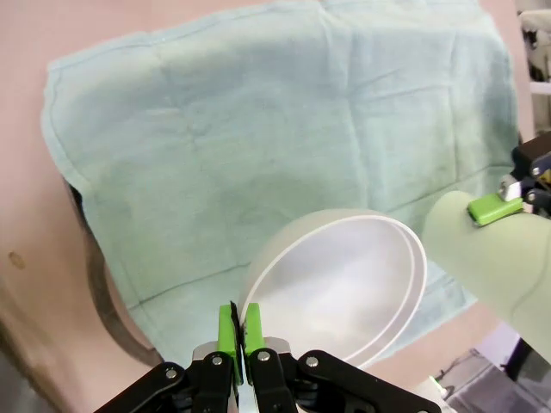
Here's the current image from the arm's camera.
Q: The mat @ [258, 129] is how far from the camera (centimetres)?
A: 20.1 centimetres
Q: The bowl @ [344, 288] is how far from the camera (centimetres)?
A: 17.8 centimetres
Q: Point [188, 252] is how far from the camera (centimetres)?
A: 21.0 centimetres
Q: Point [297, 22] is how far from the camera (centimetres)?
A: 17.5 centimetres
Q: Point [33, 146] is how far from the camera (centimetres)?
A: 16.9 centimetres
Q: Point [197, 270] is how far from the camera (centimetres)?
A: 21.6 centimetres
